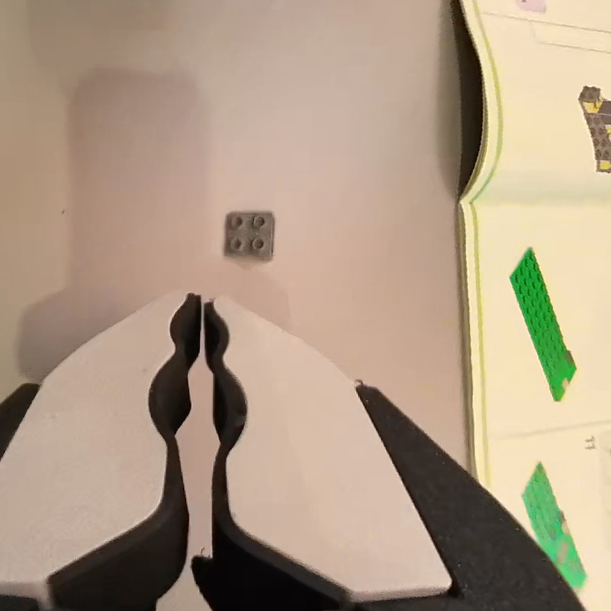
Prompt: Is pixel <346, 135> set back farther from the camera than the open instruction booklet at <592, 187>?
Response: Nope

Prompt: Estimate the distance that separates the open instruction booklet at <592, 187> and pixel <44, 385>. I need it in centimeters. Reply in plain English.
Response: The distance from the open instruction booklet at <592, 187> to pixel <44, 385> is 25.7 cm.

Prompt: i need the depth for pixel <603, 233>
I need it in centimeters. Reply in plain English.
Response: Seen from the camera, pixel <603, 233> lies at a depth of 28.1 cm.

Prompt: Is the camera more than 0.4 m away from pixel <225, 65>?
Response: Nope

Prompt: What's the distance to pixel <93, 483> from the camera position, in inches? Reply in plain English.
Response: The camera sees pixel <93, 483> at a depth of 2.7 in.

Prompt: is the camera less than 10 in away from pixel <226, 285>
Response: Yep

